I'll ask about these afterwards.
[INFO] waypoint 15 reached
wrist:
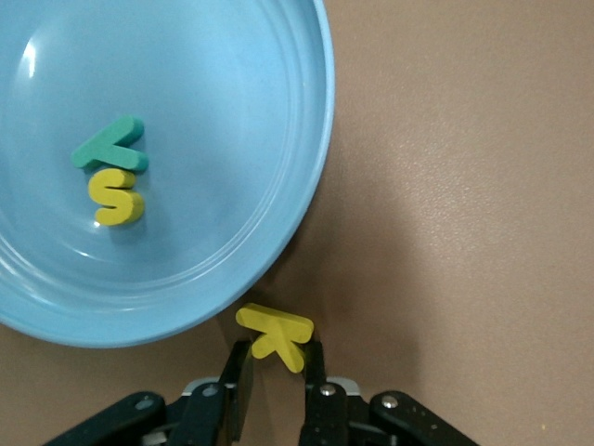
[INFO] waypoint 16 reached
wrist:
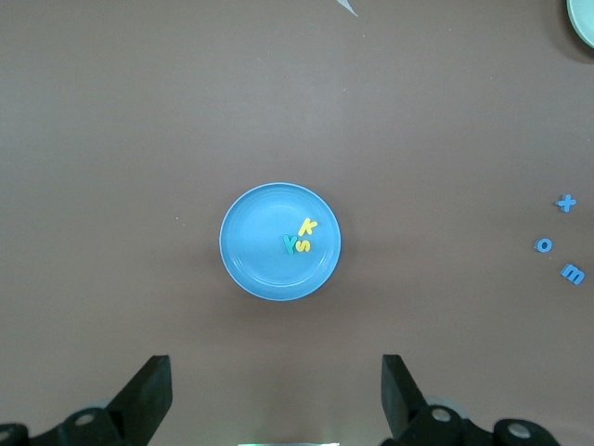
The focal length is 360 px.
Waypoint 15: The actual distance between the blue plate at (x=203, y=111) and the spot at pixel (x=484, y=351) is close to 156 mm.
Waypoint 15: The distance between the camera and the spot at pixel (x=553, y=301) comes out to 143 mm.
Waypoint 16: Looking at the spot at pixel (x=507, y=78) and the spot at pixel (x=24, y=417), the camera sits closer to the spot at pixel (x=507, y=78).
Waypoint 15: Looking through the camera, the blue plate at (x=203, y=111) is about 156 mm away.
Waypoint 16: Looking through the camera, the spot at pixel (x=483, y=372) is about 661 mm away.
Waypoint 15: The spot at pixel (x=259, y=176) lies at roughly 153 mm from the camera.
